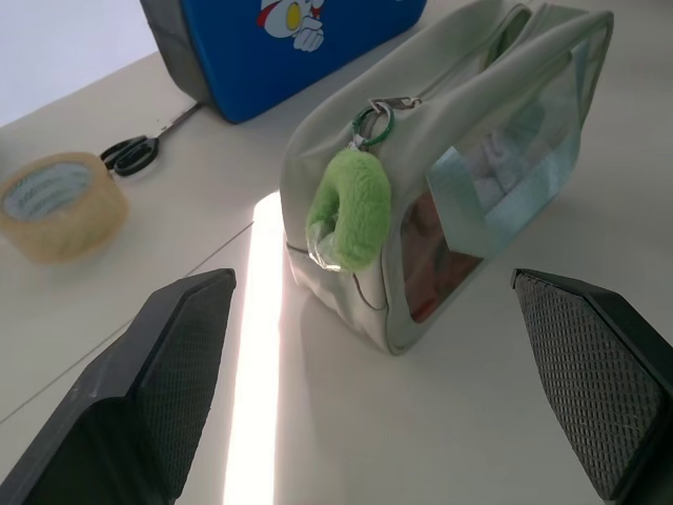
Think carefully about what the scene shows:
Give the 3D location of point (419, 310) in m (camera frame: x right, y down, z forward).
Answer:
(0.053, 0.037, 0.269)

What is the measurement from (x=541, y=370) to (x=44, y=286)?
1.286 ft

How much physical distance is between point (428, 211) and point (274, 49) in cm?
31.9

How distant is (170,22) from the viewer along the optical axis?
0.39 meters

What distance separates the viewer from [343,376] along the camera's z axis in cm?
27.7

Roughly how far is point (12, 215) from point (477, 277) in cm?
39.7

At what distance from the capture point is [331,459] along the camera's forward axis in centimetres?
24.3

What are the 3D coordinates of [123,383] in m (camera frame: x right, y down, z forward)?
(-0.031, 0.019, 0.059)

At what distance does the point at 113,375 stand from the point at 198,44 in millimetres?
409

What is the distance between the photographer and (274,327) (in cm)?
30.7

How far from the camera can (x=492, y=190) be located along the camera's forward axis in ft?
0.89

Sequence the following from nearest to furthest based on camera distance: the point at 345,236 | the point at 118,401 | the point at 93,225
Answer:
the point at 118,401, the point at 345,236, the point at 93,225

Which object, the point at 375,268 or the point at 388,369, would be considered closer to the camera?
the point at 375,268

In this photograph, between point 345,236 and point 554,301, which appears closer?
point 554,301

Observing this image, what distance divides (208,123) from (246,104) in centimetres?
5.5

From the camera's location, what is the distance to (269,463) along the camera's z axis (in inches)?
9.68

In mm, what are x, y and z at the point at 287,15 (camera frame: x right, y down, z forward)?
(-52, -251, 431)

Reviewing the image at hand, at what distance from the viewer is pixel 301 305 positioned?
31.7 centimetres

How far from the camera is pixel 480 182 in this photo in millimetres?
260

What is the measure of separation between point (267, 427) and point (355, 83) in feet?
0.70

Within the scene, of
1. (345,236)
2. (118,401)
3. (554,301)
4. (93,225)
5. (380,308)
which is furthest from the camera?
(93,225)

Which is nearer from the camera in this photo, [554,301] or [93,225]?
[554,301]

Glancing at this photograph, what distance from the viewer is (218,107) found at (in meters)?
0.45
